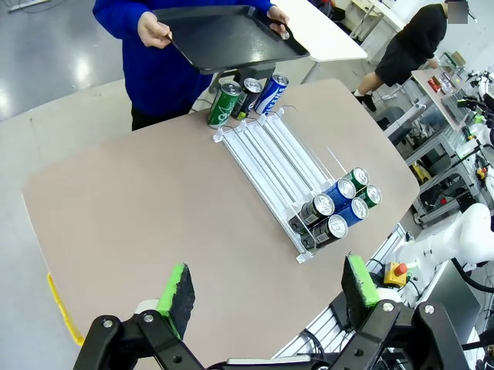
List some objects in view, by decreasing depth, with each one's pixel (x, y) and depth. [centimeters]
white table: [421, 77], 168.4 cm
white table: [325, 41], 125.2 cm
yellow emergency stop box: [395, 273], 83.4 cm
white can rack: [287, 175], 72.9 cm
blue soda can: [277, 83], 70.7 cm
black soda can: [252, 88], 66.3 cm
green soda can: [359, 176], 63.0 cm
green soda can: [371, 194], 62.2 cm
green soda can: [228, 94], 60.9 cm
blue soda can: [343, 191], 59.0 cm
blue soda can: [356, 210], 58.0 cm
black soda can: [322, 206], 57.0 cm
black soda can: [330, 230], 55.4 cm
white table: [110, 221], 51.1 cm

